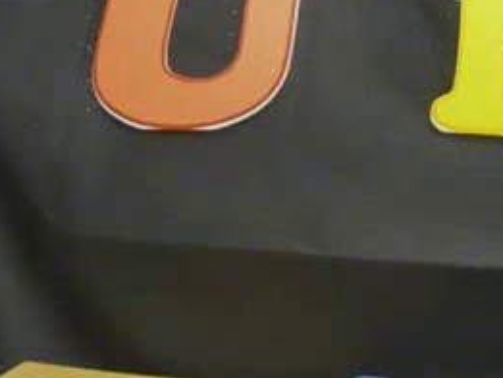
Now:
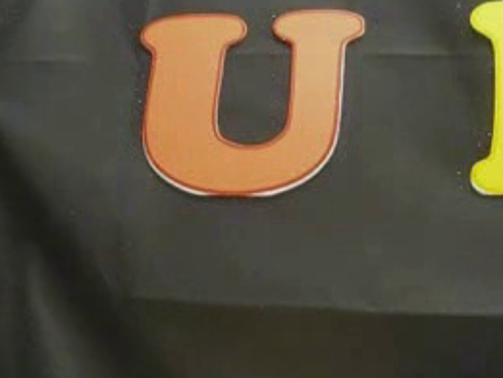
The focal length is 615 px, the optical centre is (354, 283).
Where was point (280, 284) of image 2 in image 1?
[220, 225]
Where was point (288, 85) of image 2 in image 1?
[241, 17]
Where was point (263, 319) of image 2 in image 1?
[201, 262]
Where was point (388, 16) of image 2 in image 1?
out of view
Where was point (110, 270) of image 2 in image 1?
[54, 210]
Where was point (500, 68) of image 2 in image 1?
out of view
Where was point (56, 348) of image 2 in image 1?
[1, 287]
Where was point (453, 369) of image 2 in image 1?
[403, 323]
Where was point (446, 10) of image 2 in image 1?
out of view
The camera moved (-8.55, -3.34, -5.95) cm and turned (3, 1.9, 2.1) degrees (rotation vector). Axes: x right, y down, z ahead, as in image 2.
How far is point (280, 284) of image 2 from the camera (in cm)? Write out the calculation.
Match in image 1: (220, 225)
Lens distortion: too large to triangulate
Depth by eye ≈ 73.1 cm
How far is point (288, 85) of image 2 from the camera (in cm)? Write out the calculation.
Match in image 1: (241, 17)
Lens distortion: too large to triangulate
Depth by eye ≈ 74.2 cm
